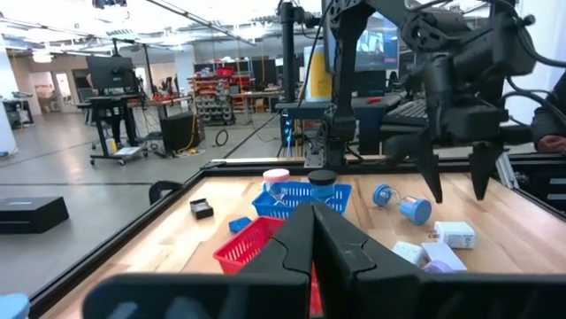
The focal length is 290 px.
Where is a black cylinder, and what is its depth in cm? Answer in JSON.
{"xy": [287, 56], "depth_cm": 116.6}
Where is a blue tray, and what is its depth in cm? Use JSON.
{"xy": [299, 191], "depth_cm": 48.5}
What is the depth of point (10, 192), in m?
3.14
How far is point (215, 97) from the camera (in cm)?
524.4
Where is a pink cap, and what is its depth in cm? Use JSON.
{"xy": [274, 175], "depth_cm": 46.6}
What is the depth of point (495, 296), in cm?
3.5
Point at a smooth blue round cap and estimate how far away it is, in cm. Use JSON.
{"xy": [382, 193], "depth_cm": 54.5}
